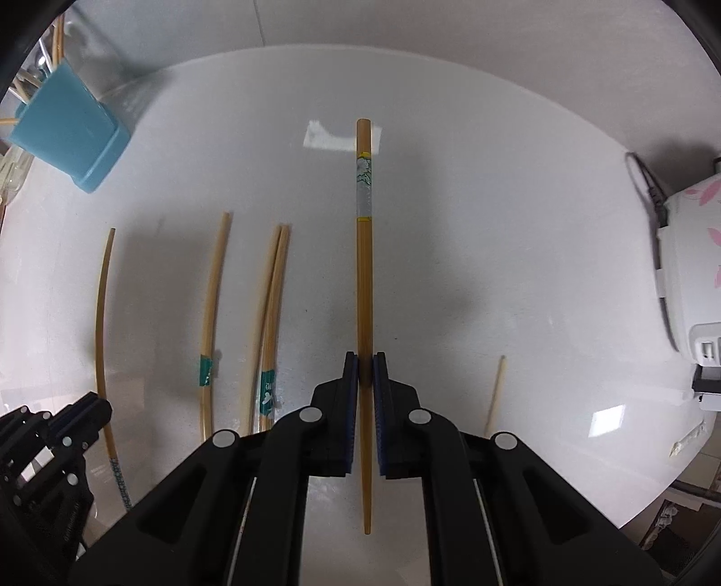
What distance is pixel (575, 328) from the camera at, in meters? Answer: ~0.182 meters
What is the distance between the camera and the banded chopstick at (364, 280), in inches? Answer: ~4.8 inches
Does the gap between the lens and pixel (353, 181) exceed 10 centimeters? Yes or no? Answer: yes
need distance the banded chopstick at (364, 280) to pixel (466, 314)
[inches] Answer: ~3.4 inches
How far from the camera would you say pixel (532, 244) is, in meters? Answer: ~0.183 meters
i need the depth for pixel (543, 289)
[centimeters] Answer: ~18.1 centimeters
